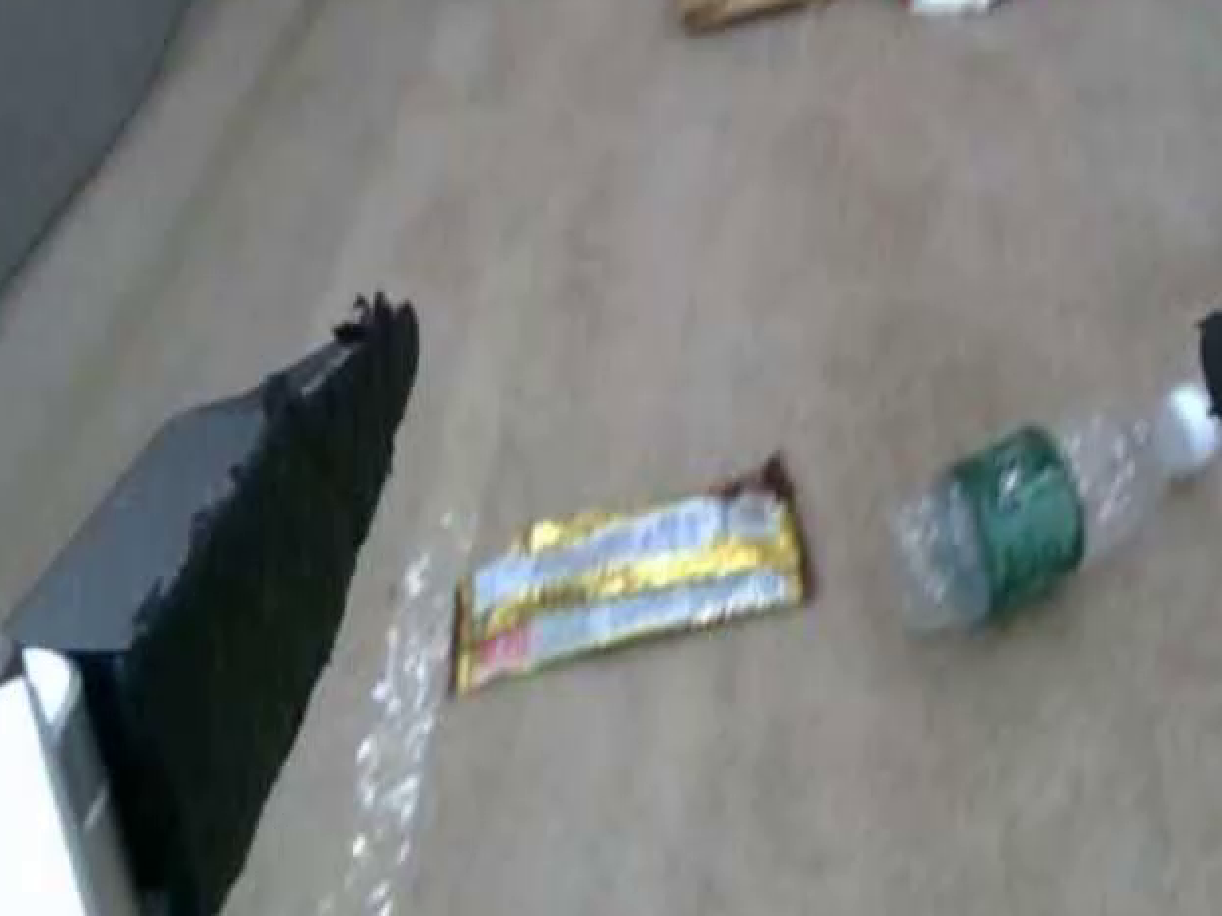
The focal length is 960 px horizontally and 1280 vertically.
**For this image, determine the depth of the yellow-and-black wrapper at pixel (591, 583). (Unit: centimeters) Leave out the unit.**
53.5

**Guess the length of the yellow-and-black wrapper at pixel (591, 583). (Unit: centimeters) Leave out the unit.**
19.9

